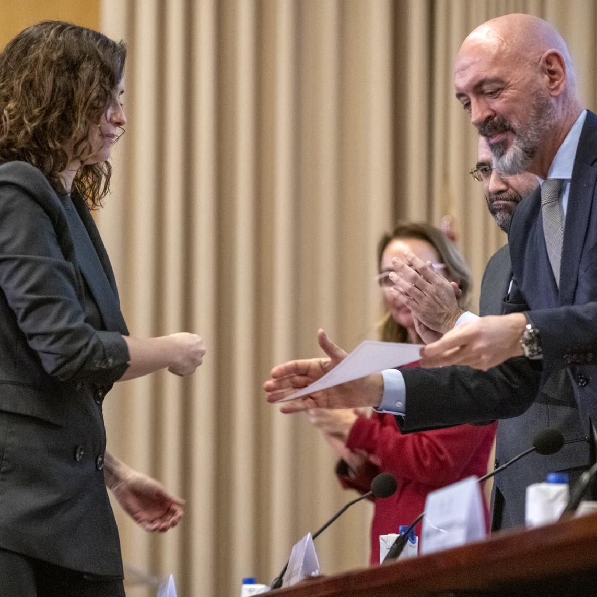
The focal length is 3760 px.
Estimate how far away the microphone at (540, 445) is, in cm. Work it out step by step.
Edges: (390, 546), (561, 432)
Real size across the line of sight ≈ 27.3 cm
Apparent size = √((561 - 390)² + (546 - 432)²) = 206 px
Depth = focal length × real size / apparent size = 3760 × 27.3 / 206 = 498.3 cm
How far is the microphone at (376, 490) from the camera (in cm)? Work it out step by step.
Edges: (270, 589), (394, 476)
Real size across the line of sight ≈ 24.0 cm
Apparent size = √((394 - 270)² + (589 - 476)²) = 168 px
Depth = focal length × real size / apparent size = 3760 × 24.0 / 168 = 537.1 cm
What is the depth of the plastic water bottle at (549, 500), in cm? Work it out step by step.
Edges: (548, 473), (548, 523)
Real size across the line of sight ≈ 6.2 cm
Apparent size = 523 - 473 = 50 px
Depth = focal length × real size / apparent size = 3760 × 6.2 / 50 = 466.2 cm
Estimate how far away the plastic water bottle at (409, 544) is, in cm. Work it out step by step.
Edges: (407, 525), (408, 557)
Real size across the line of sight ≈ 4.5 cm
Apparent size = √((408 - 407)² + (557 - 525)²) = 32 px
Depth = focal length × real size / apparent size = 3760 × 4.5 / 32 = 528.8 cm
